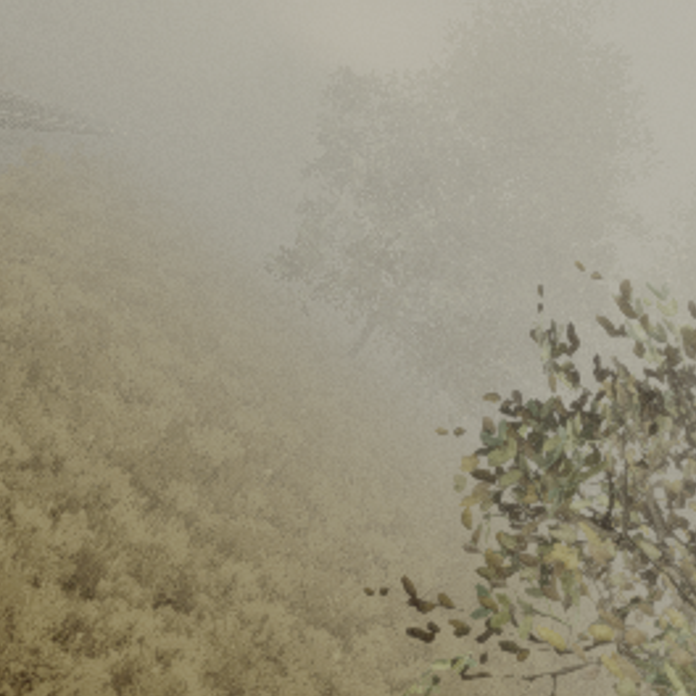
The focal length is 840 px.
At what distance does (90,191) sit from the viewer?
27.6 metres

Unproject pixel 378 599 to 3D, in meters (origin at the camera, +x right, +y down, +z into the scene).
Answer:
(0.48, 3.22, 11.49)

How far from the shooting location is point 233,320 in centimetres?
2414

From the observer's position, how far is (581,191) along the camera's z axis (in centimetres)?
3479

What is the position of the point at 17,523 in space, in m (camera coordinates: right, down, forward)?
(-2.74, 1.43, 7.90)

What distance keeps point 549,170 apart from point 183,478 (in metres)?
26.7

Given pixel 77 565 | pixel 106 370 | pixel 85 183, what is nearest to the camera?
pixel 77 565

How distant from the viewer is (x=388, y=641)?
37.3ft

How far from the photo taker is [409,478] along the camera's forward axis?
2185cm

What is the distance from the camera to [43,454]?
9.76 m

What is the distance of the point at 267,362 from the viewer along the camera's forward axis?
23270 millimetres

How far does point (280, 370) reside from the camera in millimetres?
22483

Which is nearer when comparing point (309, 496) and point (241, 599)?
point (241, 599)

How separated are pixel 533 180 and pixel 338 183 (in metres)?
8.37

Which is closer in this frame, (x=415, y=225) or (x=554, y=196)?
(x=415, y=225)

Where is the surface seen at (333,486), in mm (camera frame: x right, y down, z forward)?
(-148, 2373, 15523)

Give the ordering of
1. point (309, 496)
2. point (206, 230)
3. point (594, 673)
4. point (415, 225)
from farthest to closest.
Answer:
point (206, 230), point (415, 225), point (309, 496), point (594, 673)

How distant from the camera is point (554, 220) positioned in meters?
34.1

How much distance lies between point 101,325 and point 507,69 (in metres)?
23.0

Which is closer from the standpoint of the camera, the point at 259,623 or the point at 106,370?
the point at 259,623

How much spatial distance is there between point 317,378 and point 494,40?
55.3 ft

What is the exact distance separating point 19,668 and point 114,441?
5.15 metres

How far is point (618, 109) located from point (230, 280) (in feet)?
53.6
